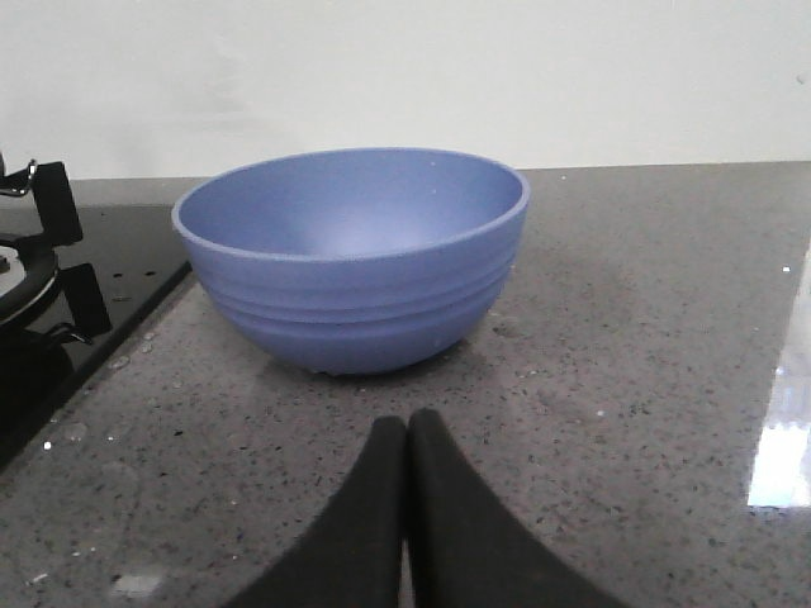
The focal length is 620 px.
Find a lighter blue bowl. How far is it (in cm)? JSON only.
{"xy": [352, 260], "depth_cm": 20.3}
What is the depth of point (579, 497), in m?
0.20
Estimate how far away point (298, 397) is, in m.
0.26
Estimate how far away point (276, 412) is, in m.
0.25
